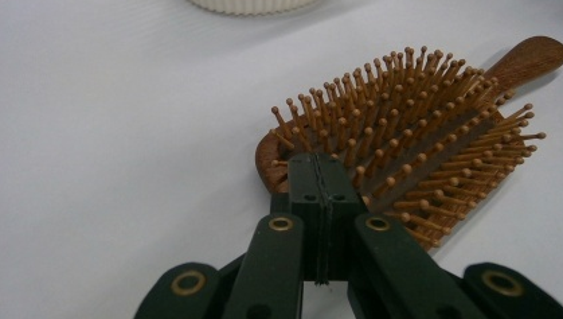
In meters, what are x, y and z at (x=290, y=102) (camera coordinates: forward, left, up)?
(0.150, -0.005, 0.029)

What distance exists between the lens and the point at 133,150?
0.491 ft

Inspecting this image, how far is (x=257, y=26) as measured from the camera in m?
0.23

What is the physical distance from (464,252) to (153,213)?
13.8 cm

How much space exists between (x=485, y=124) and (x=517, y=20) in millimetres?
179

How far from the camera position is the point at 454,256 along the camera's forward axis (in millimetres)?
125

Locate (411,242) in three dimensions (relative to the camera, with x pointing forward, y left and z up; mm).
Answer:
(64, -29, -18)

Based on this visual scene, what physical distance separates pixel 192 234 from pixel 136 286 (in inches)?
1.09

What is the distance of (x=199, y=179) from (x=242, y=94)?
64 millimetres

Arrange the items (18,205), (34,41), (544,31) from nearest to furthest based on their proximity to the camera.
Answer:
1. (18,205)
2. (34,41)
3. (544,31)

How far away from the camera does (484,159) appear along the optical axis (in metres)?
0.12

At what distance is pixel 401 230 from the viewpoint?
2.68 inches

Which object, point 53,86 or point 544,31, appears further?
point 544,31

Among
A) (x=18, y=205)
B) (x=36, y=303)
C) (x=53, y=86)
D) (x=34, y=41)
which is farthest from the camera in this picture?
(x=34, y=41)

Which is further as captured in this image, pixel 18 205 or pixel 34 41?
pixel 34 41

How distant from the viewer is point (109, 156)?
0.15 m

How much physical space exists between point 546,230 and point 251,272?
0.15m

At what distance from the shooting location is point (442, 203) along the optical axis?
107 millimetres

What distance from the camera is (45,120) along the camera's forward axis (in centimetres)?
15.8

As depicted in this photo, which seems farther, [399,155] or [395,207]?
[399,155]

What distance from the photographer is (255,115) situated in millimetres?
169

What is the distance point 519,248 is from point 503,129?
5.7cm

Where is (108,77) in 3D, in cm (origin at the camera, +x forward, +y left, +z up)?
(18.2, 10.8, 5.1)
